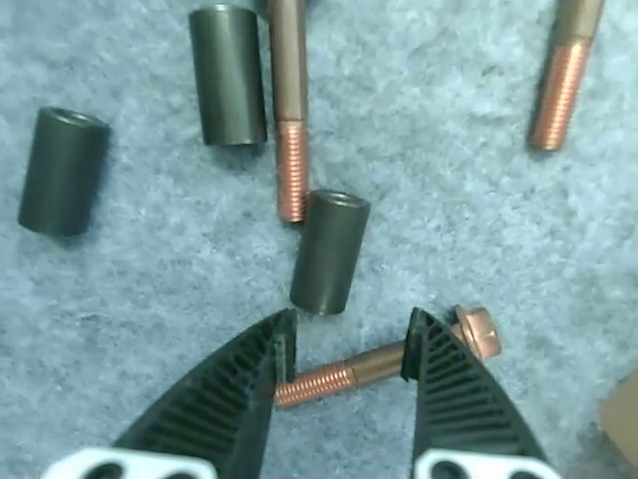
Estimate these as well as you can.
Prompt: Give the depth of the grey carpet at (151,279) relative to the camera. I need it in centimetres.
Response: About 14.6 centimetres

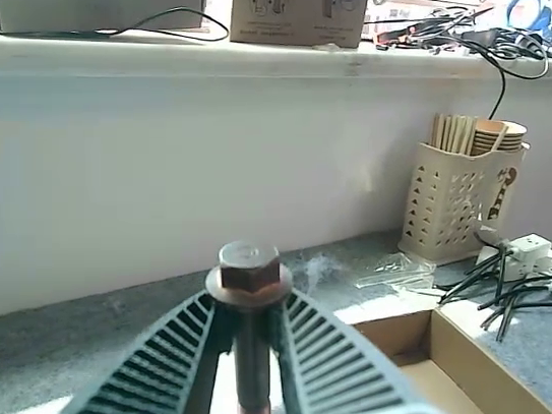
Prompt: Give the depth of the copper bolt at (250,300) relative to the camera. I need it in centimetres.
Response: About 11.2 centimetres

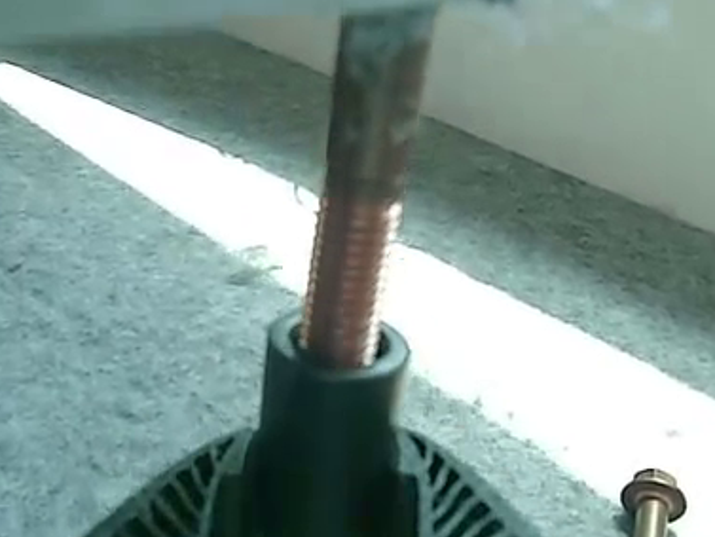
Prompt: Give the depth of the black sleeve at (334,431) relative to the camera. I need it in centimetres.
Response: About 11.1 centimetres

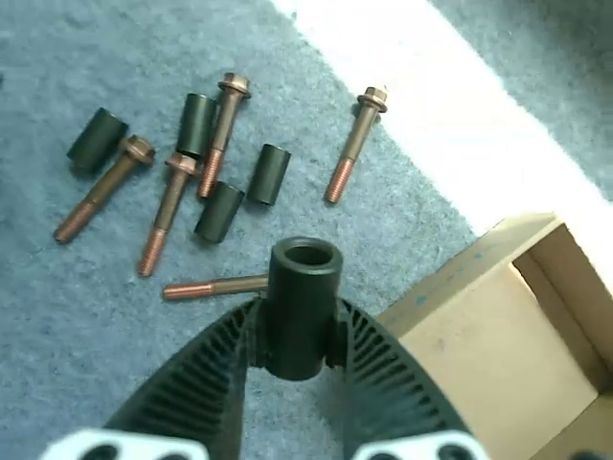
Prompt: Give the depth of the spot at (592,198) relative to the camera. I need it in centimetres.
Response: About 30.5 centimetres

